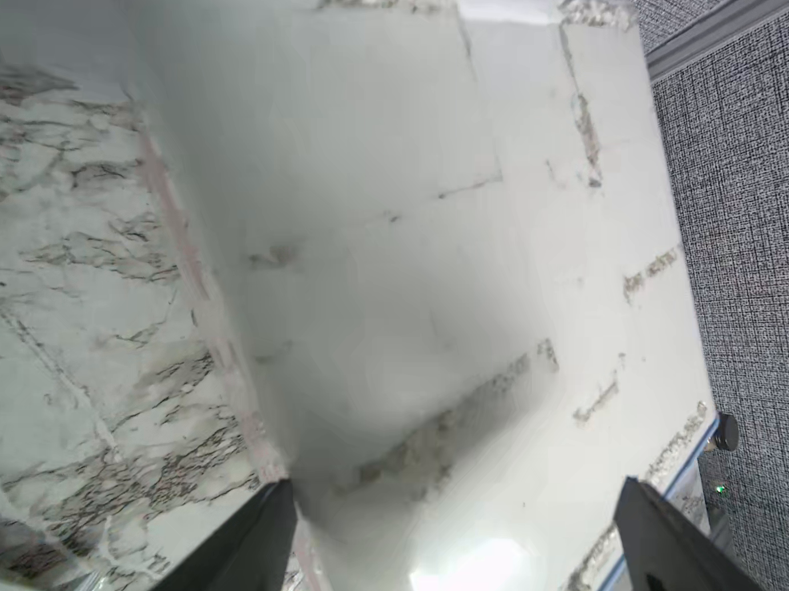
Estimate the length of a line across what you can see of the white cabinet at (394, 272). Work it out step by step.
Real size ≈ 29.2 cm
Edges: (195, 313), (677, 216)
Size in pixels = sqrt((677 - 195)^2 + (313 - 216)^2) = 492 px
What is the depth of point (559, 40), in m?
0.131
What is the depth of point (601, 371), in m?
0.135
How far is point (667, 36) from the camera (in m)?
0.585
